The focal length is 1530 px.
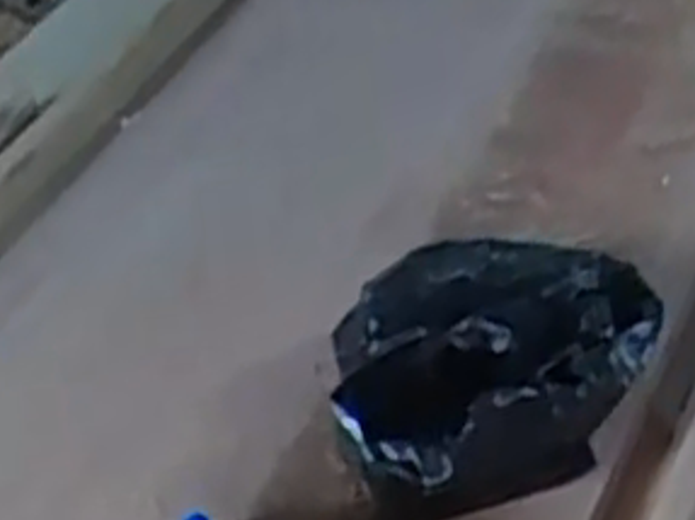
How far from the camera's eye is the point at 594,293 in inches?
36.43

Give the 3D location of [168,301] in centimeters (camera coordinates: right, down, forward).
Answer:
(-14.1, 3.3, 123.5)

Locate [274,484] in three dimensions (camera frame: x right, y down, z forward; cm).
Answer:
(-4.3, 13.4, 91.1)

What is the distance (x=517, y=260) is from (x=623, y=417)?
0.387 ft

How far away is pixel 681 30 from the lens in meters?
1.263

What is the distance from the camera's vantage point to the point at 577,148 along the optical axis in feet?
3.686

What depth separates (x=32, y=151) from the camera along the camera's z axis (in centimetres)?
118.3

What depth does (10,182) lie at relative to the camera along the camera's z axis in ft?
3.829

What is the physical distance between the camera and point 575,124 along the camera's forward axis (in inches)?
45.11

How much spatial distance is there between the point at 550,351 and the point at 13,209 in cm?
46.4

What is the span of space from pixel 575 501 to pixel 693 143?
1.233ft

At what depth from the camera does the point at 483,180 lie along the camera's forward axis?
3.663ft

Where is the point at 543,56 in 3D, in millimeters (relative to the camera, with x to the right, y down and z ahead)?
(155, -161, 1214)

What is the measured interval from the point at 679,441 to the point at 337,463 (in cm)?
20.3

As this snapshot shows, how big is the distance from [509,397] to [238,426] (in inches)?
7.86

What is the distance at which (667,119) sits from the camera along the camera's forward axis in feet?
3.838

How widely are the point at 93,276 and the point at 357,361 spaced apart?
322mm

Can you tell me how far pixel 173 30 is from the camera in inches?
53.23
